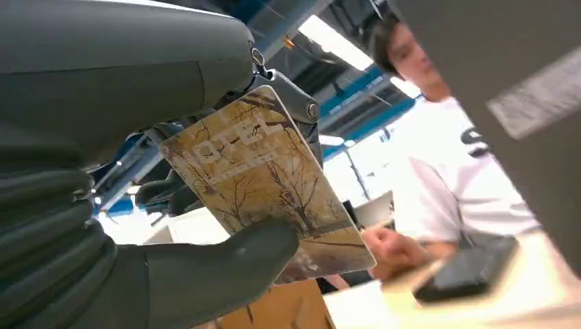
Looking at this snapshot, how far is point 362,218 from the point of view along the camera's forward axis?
9.508ft
